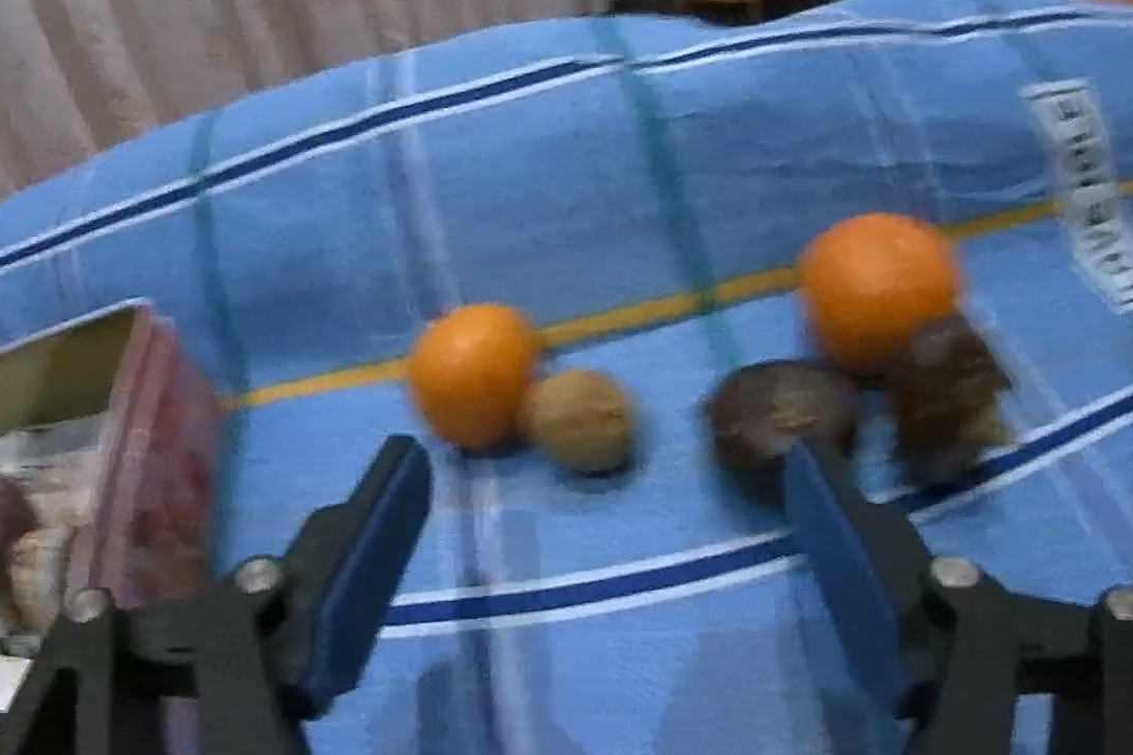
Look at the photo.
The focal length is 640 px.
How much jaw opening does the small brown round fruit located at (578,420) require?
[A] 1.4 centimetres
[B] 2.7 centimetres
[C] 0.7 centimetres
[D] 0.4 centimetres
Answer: [B]
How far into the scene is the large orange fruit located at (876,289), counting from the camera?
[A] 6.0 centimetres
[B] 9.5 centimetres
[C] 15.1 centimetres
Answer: [C]
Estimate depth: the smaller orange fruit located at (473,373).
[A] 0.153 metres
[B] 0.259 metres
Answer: [A]
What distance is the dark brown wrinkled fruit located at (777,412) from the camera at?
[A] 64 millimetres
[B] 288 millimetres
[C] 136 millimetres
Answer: [C]
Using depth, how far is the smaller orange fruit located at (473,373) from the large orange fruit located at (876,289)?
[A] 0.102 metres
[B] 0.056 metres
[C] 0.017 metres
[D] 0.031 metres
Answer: [A]
